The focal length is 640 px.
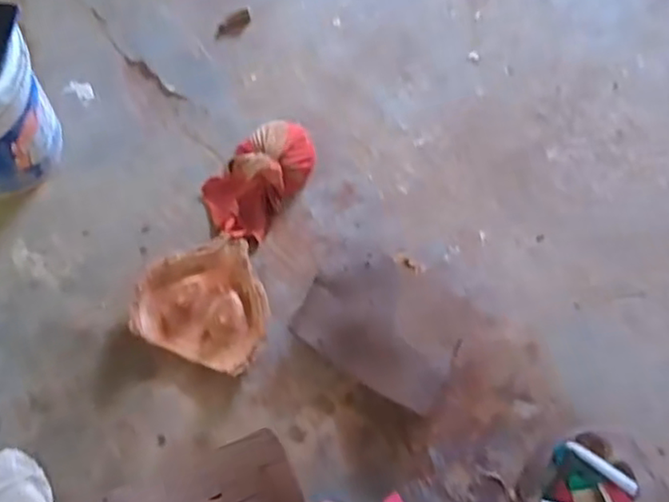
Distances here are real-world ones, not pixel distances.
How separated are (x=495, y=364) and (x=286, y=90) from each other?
29.05 inches

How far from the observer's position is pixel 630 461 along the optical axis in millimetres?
1291

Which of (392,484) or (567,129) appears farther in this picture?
(567,129)

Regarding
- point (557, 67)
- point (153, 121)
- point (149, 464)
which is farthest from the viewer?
point (557, 67)

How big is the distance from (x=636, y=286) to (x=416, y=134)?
0.555 m

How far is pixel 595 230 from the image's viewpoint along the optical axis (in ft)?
4.747

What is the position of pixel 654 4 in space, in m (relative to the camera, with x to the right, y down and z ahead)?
(0.782, -0.612, 1.619)

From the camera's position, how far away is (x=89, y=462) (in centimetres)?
122.4

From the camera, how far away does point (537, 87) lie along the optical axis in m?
1.526

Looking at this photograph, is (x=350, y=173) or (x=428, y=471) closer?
(x=428, y=471)

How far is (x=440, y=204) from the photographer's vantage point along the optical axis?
4.712ft

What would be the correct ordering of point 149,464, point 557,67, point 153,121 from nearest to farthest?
point 149,464, point 153,121, point 557,67

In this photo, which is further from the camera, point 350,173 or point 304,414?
point 350,173

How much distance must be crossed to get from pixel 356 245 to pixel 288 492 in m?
0.760

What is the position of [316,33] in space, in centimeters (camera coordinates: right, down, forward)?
(-4.6, -51.4, 147.2)

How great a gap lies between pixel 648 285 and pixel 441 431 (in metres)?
0.533

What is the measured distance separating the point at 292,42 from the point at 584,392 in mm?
981

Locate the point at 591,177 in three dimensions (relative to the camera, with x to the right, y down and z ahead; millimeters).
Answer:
(570, -168, 1492)

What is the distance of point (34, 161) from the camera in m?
1.218

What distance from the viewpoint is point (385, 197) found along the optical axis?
4.699ft

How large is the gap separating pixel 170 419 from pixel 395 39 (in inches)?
38.75

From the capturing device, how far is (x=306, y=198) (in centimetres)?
139.3

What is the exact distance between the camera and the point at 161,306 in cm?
128.1
